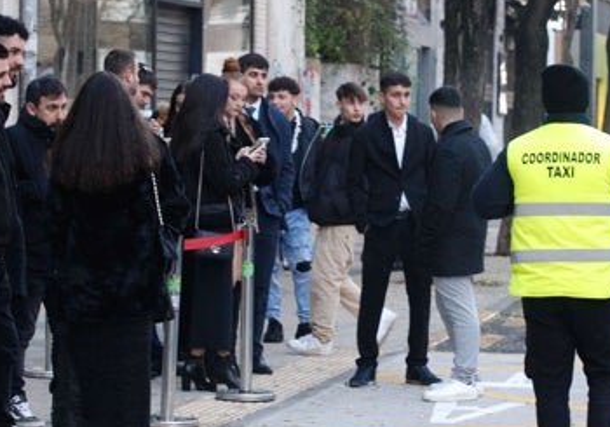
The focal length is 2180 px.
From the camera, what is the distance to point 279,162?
44.2 feet

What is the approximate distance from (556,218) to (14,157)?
3.10 metres

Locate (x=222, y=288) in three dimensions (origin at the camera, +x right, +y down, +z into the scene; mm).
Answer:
(-457, 414, 12049)

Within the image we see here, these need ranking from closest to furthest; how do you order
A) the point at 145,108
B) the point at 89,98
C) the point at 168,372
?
the point at 89,98
the point at 168,372
the point at 145,108

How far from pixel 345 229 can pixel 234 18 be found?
33.1 feet

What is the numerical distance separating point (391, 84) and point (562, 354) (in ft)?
13.8

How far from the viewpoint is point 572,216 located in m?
9.01

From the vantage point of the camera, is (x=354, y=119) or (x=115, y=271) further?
(x=354, y=119)

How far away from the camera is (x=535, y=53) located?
76.0 feet

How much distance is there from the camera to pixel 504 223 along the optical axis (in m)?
23.7

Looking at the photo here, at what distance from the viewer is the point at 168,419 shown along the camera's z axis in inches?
430

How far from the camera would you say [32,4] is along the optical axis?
55.0 feet

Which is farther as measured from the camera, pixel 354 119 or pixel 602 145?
pixel 354 119

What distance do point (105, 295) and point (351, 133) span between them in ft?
16.8

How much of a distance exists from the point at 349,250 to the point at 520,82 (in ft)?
30.1

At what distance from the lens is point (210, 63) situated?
23324 millimetres

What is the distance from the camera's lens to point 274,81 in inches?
586

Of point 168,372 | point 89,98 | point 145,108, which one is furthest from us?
point 145,108

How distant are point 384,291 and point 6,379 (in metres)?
3.88

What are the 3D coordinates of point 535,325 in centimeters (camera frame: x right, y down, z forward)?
(96, 47, 909)

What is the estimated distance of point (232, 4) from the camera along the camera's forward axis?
2393cm

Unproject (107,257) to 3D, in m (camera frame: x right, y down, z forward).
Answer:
(-0.82, 0.18, 9.06)
